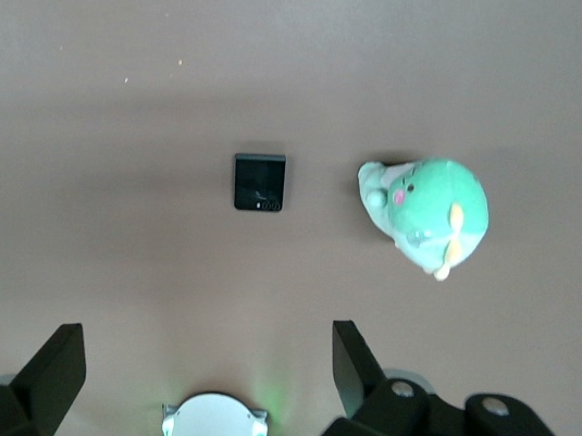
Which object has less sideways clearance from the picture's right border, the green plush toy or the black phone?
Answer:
the green plush toy
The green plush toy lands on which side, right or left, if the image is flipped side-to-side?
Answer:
left
